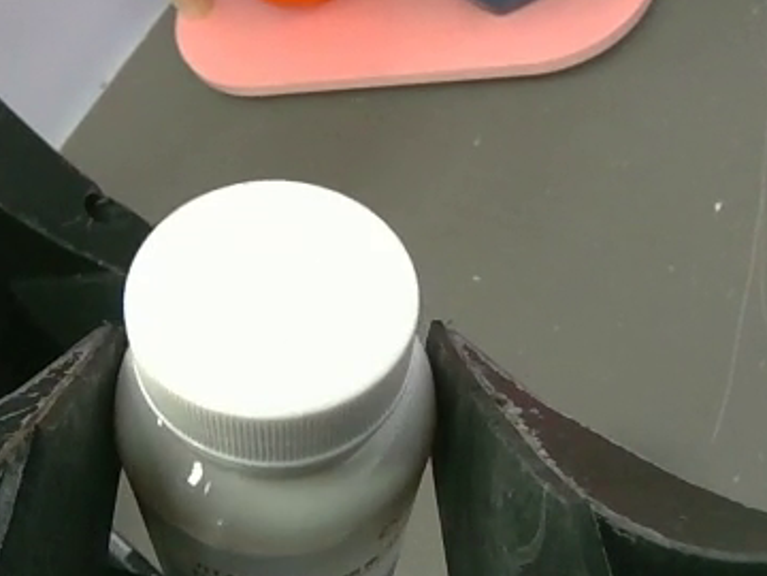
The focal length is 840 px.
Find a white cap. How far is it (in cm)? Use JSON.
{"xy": [271, 299], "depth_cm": 10.9}
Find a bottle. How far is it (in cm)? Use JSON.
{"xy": [275, 393], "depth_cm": 10.1}
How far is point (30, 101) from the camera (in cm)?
77.5
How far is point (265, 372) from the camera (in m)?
0.103
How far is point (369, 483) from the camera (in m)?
0.117
